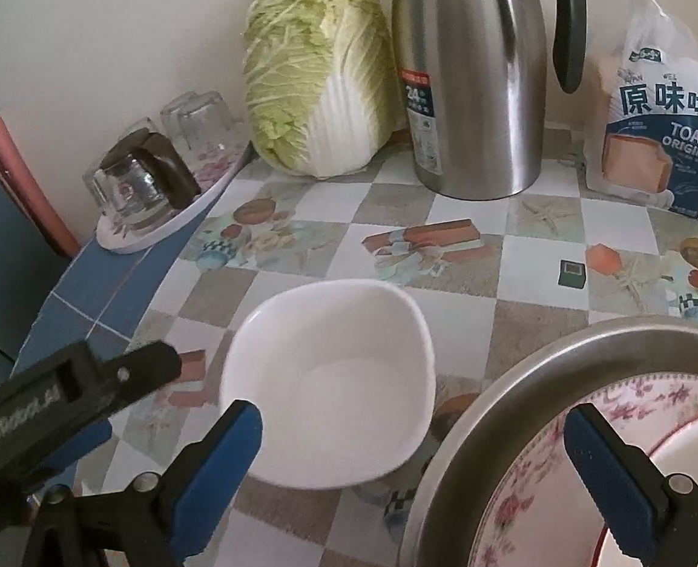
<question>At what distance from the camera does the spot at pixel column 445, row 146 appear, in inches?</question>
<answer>11.3in</answer>
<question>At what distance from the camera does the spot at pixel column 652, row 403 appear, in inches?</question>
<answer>5.0in</answer>
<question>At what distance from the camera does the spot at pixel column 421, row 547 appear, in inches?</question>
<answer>4.6in</answer>
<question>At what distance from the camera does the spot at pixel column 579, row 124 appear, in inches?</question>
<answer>13.7in</answer>
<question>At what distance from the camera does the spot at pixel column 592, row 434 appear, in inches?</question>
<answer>3.1in</answer>
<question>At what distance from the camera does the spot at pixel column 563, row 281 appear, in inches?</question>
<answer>9.2in</answer>
